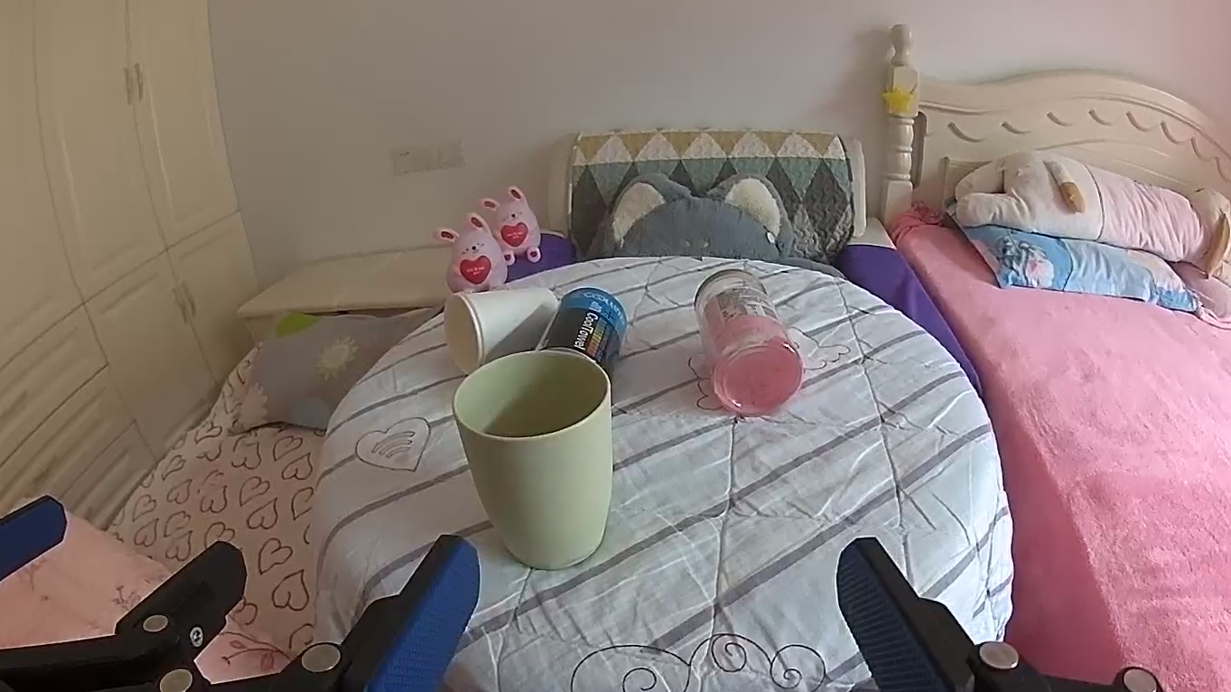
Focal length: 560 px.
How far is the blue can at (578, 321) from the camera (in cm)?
45.4
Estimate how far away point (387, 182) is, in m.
1.549
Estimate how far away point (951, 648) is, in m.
0.075
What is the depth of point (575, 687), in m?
0.250
